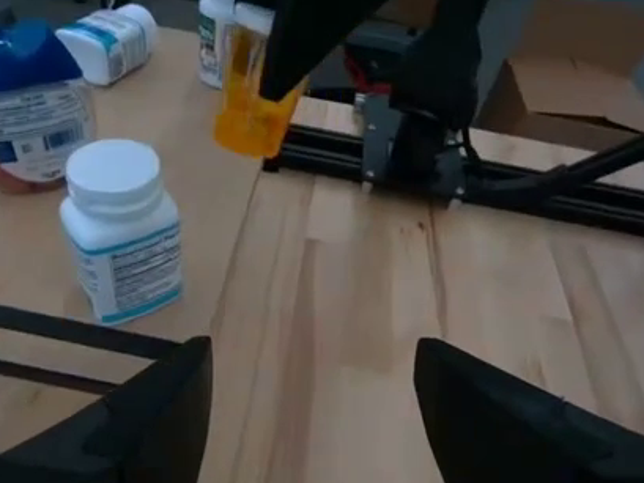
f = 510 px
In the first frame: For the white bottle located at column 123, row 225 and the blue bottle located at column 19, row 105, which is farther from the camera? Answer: The blue bottle.
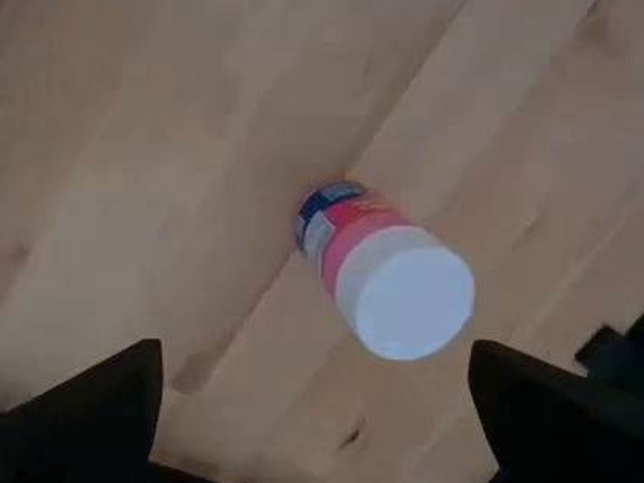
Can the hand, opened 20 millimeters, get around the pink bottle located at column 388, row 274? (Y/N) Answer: N.
